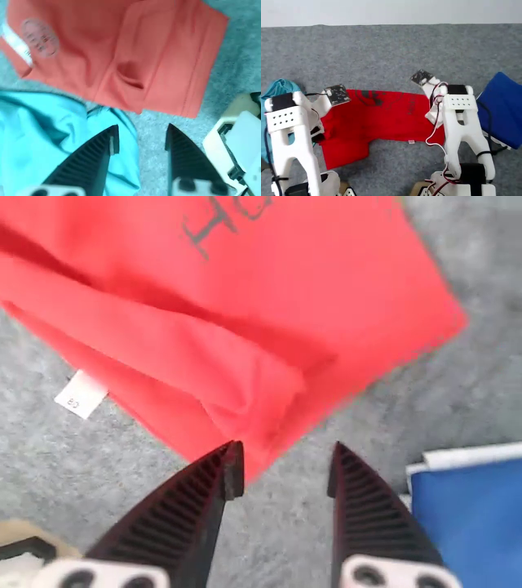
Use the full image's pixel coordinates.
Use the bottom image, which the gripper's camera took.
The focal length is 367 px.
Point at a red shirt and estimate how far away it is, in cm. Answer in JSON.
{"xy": [244, 302], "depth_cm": 15.6}
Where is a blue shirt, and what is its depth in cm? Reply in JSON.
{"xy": [473, 514], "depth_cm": 17.0}
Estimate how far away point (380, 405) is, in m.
0.178
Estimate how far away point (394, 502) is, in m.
0.097
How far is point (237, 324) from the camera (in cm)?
16.0
